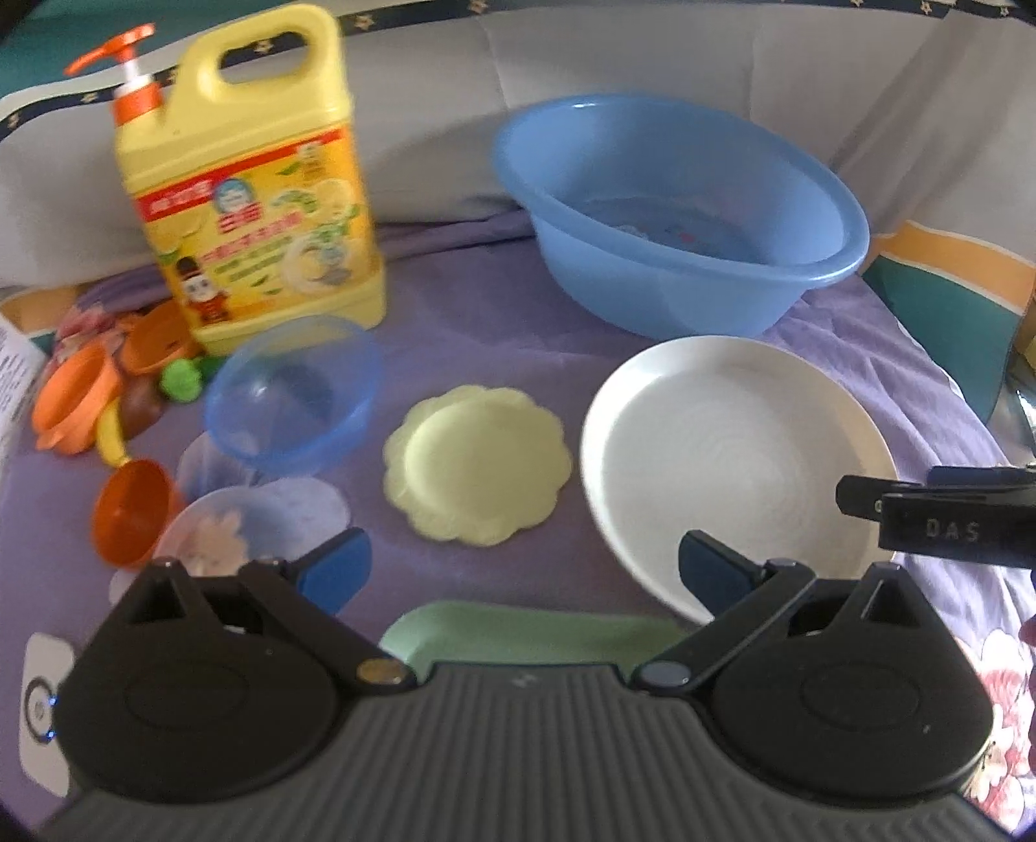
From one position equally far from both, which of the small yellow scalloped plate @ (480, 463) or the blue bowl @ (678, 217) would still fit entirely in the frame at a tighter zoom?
the small yellow scalloped plate
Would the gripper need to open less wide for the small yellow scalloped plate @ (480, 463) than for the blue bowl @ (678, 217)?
yes
